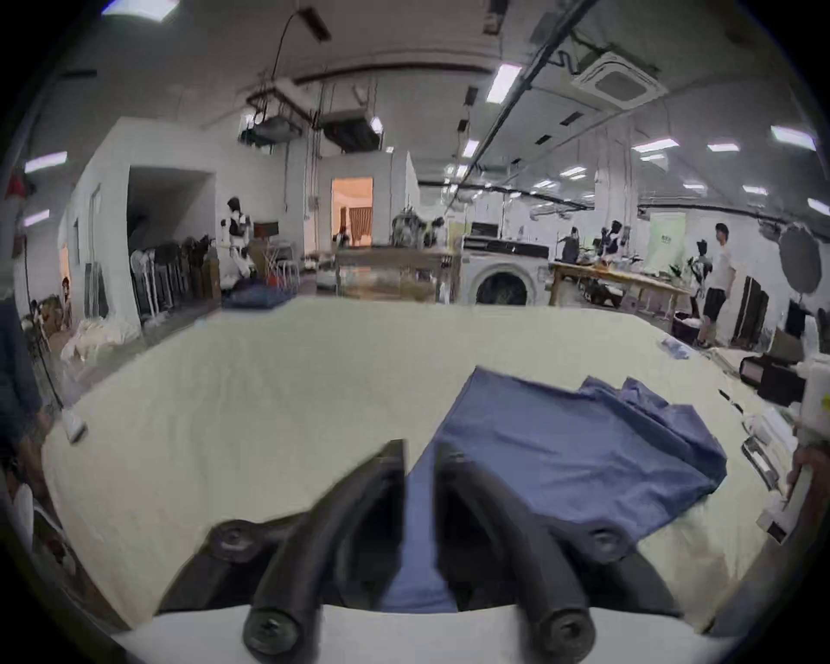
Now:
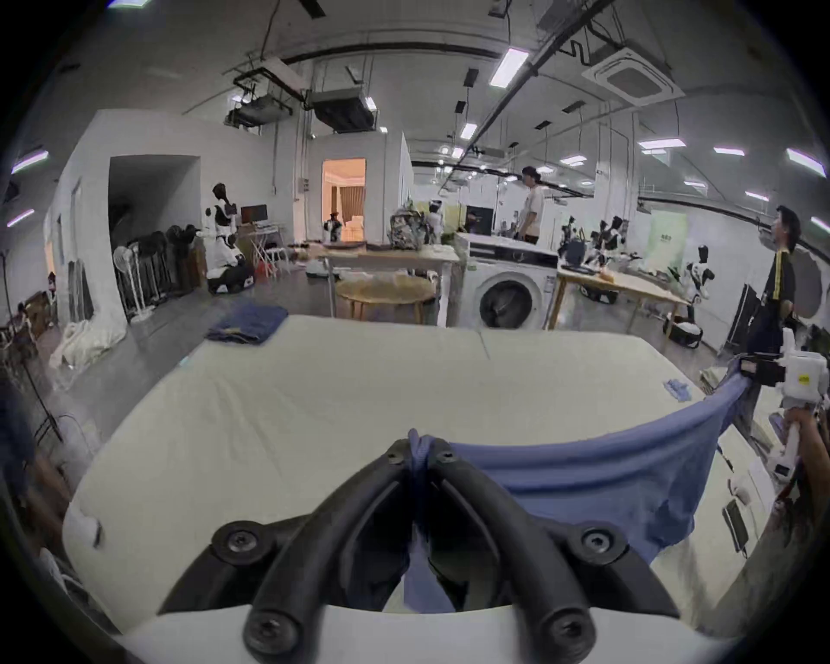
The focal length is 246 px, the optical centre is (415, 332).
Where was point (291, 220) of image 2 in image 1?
[301, 238]
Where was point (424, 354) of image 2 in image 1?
[414, 318]
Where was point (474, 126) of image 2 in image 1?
[475, 143]
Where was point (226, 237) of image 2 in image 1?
[239, 248]
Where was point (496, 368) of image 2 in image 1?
[481, 327]
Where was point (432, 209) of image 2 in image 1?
[436, 224]
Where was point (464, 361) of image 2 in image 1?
[451, 322]
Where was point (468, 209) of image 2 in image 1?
[473, 225]
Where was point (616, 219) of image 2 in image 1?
[615, 223]
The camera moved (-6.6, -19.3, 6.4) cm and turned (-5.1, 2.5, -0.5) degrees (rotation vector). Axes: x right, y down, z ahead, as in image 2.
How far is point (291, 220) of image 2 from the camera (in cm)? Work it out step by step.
In image 1: (301, 238)
Lens distortion: too large to triangulate
Depth ≈ 499.5 cm
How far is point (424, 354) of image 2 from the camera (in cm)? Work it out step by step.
In image 1: (414, 318)
Lens distortion: small
Without the rotation = (414, 318) rotated by (5.1, -2.5, 0.5) degrees = (403, 296)
Shift in y = 296 - 354 = -58 px
Pixels from centre = 296 - 332 = -36 px
Depth = (focal length × move down - pixels from centre × move ahead) / shift = (246 × (-19.3) - (-36) × 6.4) / (-58) = (-4747.8 - (-230.4)) / (-58) = -4517.4 / (-58) = 77.9 cm
